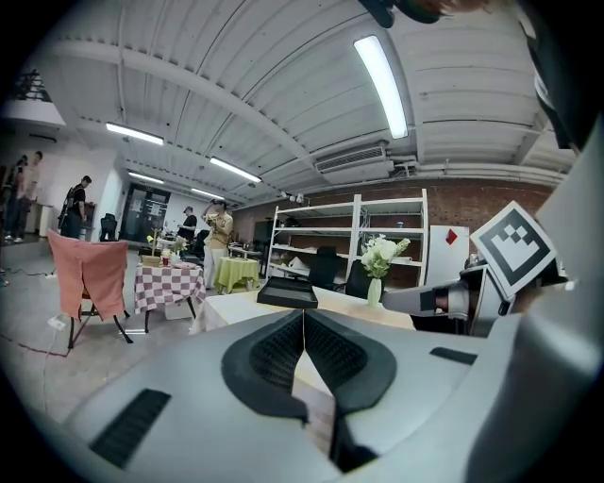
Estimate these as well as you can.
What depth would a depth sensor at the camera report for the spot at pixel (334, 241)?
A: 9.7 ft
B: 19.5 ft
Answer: A
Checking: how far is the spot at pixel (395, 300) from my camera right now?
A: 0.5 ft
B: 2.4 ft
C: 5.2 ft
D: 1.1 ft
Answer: A
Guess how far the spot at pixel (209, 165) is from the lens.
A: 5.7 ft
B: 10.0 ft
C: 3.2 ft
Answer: B
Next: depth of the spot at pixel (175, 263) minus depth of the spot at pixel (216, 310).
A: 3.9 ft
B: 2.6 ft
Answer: B
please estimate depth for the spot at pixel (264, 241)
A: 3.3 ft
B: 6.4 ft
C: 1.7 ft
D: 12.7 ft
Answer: D
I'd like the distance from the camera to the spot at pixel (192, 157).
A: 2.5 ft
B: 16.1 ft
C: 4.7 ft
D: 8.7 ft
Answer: D
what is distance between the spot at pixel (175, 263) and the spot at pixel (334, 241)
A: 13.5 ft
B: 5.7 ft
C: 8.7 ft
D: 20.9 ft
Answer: C
